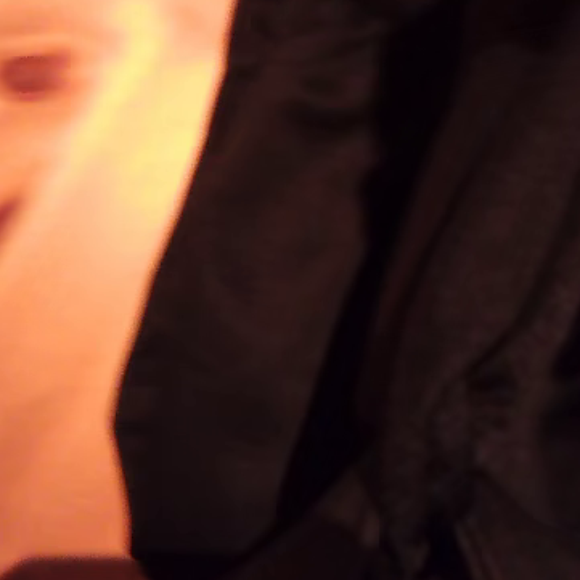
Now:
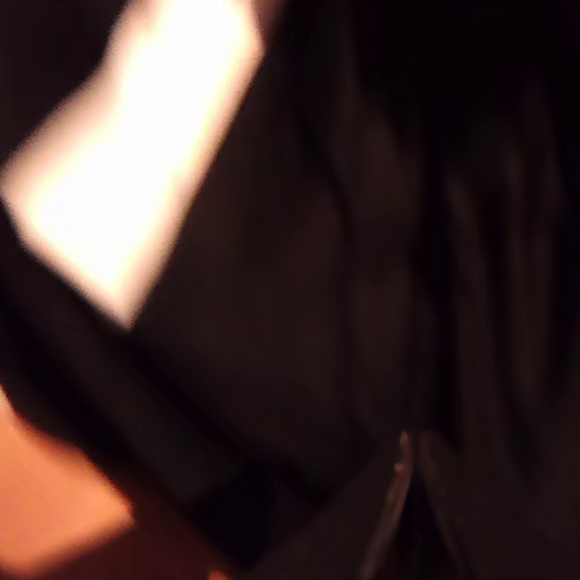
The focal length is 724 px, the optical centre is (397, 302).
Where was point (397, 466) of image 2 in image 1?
on the gripper
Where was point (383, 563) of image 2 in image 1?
on the gripper
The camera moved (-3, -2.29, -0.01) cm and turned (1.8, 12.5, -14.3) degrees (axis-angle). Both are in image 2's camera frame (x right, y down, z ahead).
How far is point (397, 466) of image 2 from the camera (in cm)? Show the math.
In image 1: it moves with the camera, so can't triangulate
Depth ~ 11.4 cm
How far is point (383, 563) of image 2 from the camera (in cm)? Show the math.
In image 1: it moves with the camera, so can't triangulate
Depth ~ 9.5 cm
